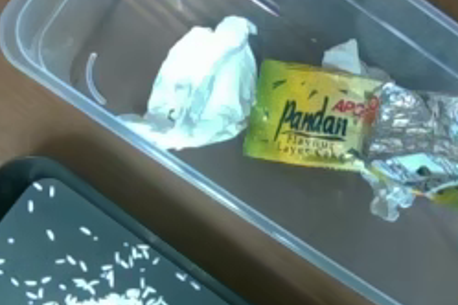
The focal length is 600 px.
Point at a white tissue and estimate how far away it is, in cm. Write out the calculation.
Location: (203, 87)
Endpoints: (167, 57), (248, 118)
Size in the image = √((248 − 167)² + (118 − 57)²) = 101 px
Real size ≈ 5.6 cm
Distance = focal length × real size / size in the image = 600 × 5.6 / 101 = 33.3 cm
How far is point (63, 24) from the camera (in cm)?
30.8
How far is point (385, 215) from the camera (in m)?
0.339
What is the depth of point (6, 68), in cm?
35.0
